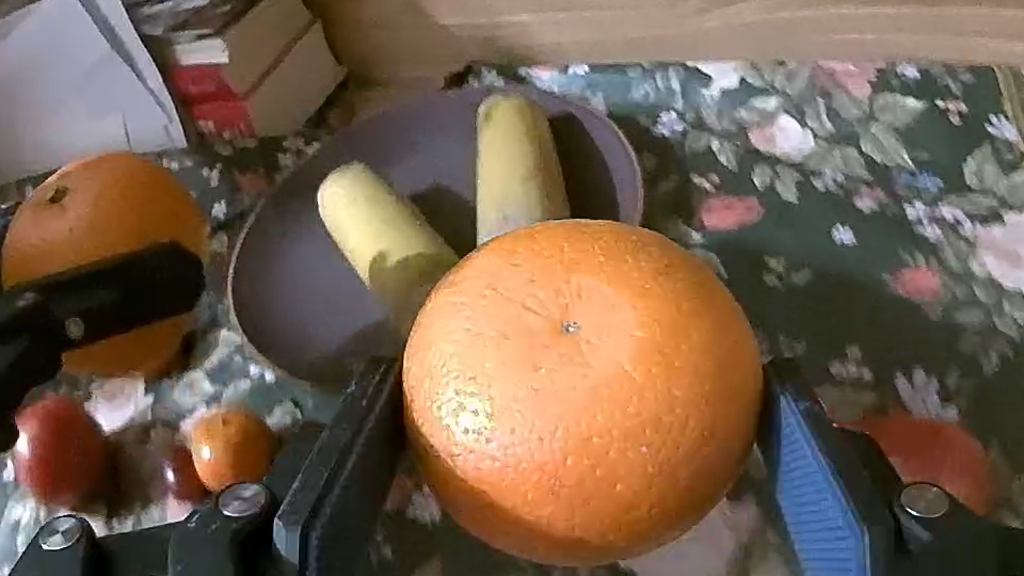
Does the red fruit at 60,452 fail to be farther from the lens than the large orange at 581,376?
no
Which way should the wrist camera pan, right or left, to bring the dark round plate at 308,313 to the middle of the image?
left
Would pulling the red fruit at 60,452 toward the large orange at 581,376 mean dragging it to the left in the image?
no
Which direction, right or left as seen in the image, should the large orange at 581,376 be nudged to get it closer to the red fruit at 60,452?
left
